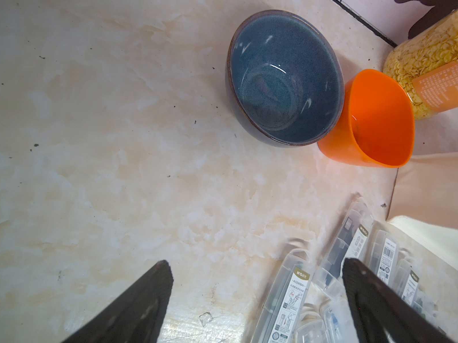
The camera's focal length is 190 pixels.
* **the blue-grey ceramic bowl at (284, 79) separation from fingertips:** 0.234 m
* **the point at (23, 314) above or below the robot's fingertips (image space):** below
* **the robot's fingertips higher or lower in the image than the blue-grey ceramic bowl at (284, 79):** lower
